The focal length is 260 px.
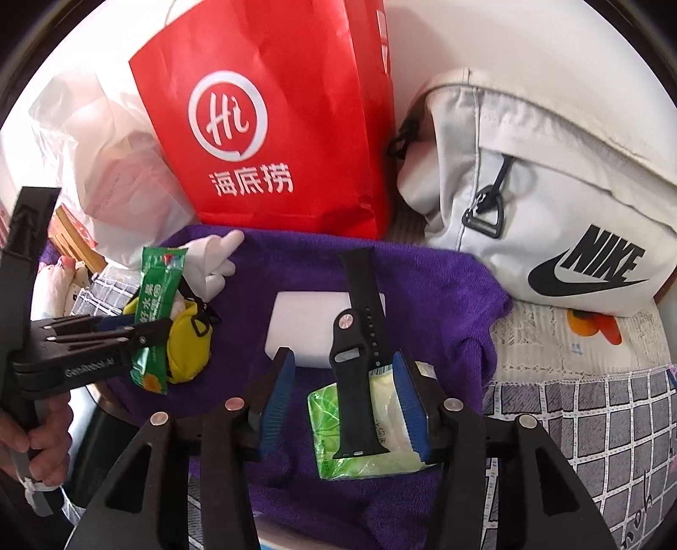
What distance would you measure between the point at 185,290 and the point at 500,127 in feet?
0.88

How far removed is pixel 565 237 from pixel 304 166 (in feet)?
0.68

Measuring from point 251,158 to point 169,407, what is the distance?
0.726 ft

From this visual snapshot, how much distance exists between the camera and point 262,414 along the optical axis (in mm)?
71

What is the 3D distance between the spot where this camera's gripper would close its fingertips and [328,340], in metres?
0.04

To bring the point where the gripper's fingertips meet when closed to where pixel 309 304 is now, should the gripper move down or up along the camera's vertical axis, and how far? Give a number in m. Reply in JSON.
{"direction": "up", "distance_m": 0.025}

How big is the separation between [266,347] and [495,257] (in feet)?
0.60

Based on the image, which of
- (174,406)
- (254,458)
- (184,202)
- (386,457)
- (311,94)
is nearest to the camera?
(254,458)

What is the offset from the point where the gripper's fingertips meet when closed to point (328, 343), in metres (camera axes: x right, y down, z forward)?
(-0.011, -0.001, 0.035)

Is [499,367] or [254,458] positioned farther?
[499,367]

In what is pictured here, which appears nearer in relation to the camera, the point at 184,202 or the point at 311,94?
the point at 311,94

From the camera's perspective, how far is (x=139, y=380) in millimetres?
151

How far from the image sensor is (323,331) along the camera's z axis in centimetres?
17.0

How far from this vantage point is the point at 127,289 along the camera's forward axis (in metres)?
0.28

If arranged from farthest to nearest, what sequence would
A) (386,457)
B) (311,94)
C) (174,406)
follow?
(174,406), (311,94), (386,457)

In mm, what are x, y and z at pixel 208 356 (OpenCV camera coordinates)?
(-114, 57, 193)

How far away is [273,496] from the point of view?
105 mm

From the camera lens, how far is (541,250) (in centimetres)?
15.2

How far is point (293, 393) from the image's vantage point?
17.2 cm

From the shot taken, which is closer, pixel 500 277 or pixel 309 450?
pixel 309 450

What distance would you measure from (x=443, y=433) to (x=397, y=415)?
0.05m

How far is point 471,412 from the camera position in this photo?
0.07 metres

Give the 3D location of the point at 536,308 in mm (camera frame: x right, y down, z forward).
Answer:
(178, 19, 193)

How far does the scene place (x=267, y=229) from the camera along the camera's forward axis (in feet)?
0.83

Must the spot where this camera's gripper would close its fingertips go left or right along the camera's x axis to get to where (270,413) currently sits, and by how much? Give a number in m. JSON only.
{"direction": "left", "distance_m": 0.025}

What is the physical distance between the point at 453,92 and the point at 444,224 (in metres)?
0.11

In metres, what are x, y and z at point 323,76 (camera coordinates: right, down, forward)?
(-0.013, -0.138, 0.129)
